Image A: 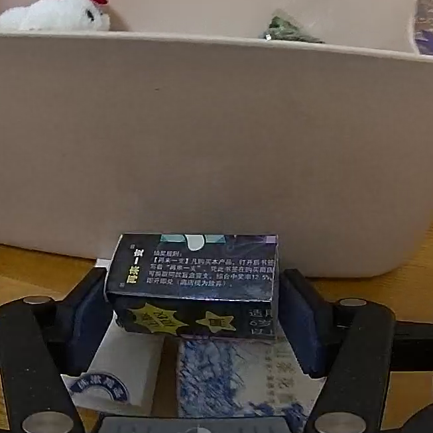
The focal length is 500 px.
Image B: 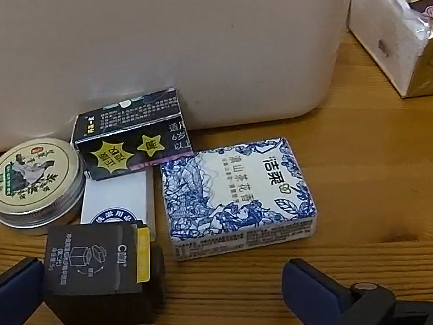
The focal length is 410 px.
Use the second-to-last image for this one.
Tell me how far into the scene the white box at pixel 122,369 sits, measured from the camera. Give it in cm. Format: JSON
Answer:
{"result_cm": 15.7}
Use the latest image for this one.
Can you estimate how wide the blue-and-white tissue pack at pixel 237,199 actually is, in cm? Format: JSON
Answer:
{"result_cm": 6.2}
